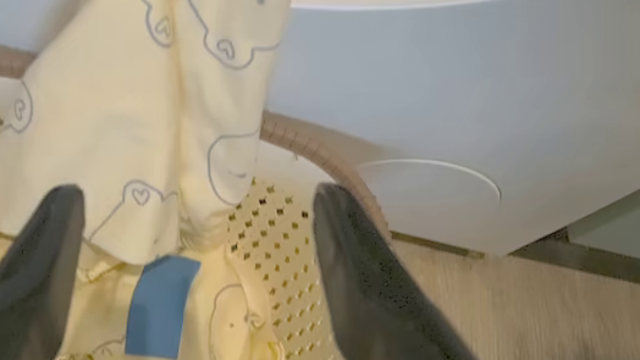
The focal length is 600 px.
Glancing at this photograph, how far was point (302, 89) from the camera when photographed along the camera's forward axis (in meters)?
0.33

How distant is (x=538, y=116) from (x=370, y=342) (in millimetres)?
277

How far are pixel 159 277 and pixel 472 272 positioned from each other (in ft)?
0.91

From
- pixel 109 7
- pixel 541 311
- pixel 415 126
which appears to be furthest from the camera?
pixel 541 311

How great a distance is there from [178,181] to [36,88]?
0.08m

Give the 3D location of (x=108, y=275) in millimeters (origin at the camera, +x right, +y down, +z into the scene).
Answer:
(-132, 61, 364)

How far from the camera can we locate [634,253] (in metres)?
0.48

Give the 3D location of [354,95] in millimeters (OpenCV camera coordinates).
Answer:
(18, -45, 328)

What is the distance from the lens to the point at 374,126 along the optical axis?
13.93 inches

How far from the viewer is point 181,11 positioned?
0.23 m

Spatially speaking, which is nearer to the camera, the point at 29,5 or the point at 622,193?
the point at 29,5

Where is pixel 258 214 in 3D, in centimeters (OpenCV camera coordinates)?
(-4.1, 2.3, 39.9)

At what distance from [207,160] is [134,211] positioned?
4.3cm

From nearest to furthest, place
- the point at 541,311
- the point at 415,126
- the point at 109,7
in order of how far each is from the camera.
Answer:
the point at 109,7, the point at 415,126, the point at 541,311

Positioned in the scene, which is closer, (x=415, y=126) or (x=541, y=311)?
(x=415, y=126)

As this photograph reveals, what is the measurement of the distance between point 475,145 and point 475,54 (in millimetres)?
85

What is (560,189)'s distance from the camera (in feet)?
1.34

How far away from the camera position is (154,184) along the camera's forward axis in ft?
0.92

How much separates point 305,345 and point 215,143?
6.42 inches

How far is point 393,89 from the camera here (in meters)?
0.32

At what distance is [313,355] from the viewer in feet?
1.23

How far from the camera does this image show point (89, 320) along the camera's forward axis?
0.35 m

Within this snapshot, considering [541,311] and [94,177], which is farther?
[541,311]
